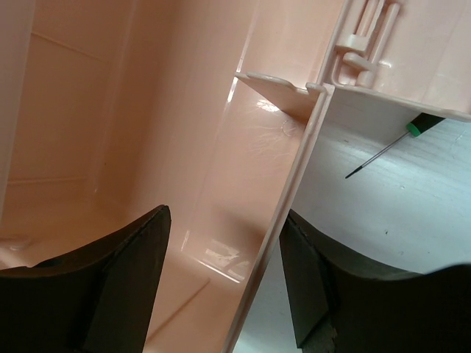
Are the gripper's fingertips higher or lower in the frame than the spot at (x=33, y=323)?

The gripper's fingertips are higher in the frame.

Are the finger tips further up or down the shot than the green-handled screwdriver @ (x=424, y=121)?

The finger tips are further down in the shot.

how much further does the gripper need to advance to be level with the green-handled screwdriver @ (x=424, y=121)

Something like 61 millimetres.

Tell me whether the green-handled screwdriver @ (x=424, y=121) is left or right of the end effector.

Right, as far as I can tell.

